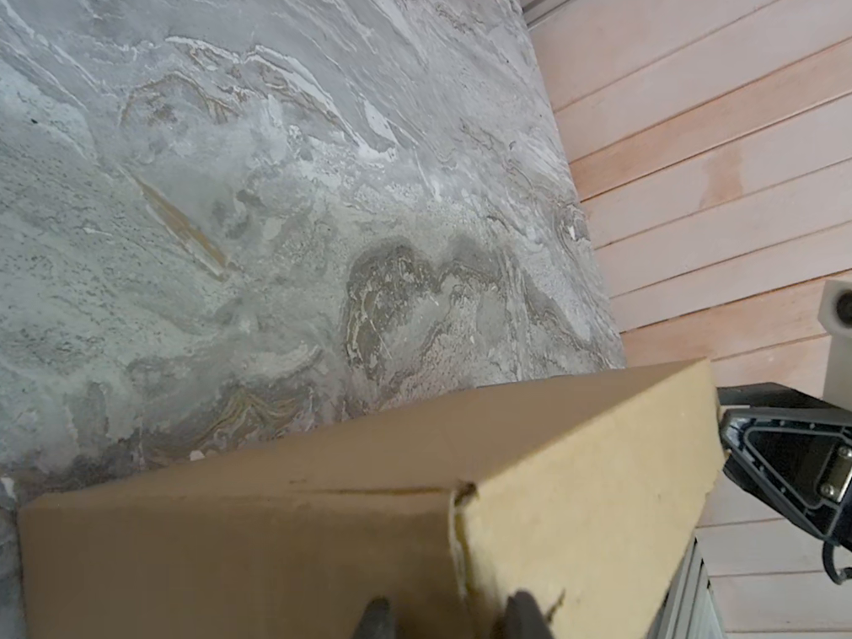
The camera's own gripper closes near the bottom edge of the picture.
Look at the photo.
jaw tip to the cardboard at pixel 270,569 distance (cm) ... 4.0
